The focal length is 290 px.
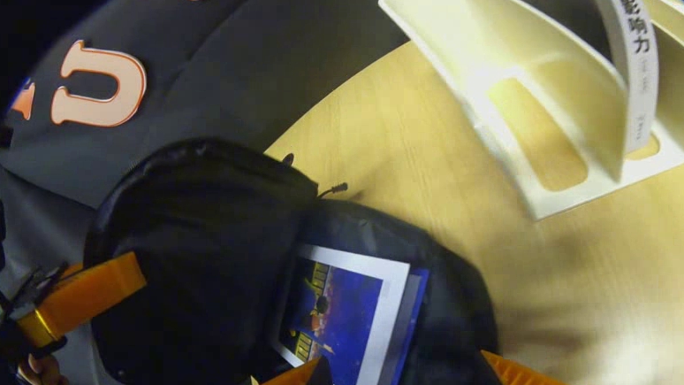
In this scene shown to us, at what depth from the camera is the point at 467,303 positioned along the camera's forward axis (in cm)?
18.5

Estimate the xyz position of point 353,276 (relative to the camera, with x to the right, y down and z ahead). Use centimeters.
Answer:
(1.0, 8.5, 24.5)

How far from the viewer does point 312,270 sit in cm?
29.1

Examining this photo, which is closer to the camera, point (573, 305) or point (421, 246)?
point (573, 305)

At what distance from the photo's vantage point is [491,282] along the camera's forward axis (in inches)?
7.76

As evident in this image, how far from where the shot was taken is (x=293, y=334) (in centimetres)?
27.6

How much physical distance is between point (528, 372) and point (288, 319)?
0.269 m

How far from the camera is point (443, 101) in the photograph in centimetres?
33.0

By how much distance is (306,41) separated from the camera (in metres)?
0.456

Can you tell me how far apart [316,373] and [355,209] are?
0.646 ft

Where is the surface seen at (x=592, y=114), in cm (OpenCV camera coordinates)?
(21.7, -10.0, 17.6)

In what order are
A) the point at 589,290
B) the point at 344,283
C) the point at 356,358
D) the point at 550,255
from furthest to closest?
the point at 344,283 → the point at 356,358 → the point at 550,255 → the point at 589,290

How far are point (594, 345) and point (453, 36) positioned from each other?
1.127ft

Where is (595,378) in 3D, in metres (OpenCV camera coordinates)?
(0.173, 0.137, 0.093)

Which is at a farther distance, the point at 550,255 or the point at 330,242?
the point at 330,242

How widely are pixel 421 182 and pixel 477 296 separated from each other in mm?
152

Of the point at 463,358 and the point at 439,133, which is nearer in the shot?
the point at 463,358

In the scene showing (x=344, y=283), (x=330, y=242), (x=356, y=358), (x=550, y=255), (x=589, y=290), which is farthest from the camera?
(x=330, y=242)

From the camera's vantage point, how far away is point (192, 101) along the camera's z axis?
1.731 ft

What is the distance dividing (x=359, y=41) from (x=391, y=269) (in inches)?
18.66

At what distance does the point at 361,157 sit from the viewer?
1.325 feet

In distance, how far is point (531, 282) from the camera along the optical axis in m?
0.171

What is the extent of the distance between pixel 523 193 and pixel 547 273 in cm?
8.1
